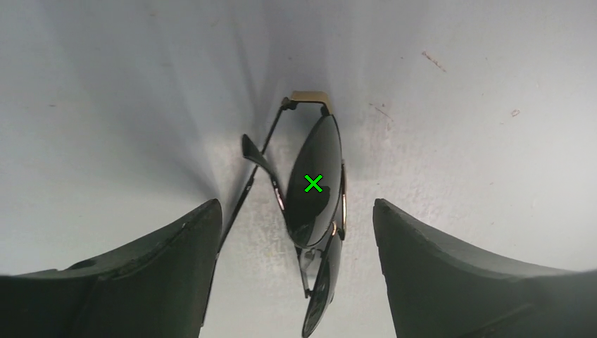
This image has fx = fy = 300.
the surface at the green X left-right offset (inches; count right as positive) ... 0.3
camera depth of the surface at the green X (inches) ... 4.8
